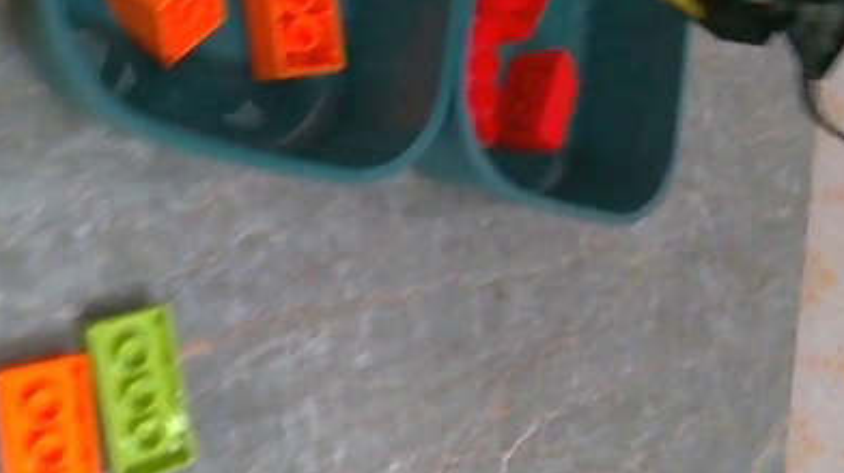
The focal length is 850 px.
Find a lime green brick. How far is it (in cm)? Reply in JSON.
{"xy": [138, 383], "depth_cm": 31.6}
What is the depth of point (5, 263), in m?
0.297
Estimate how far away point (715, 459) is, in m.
0.596
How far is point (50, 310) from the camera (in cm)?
30.7
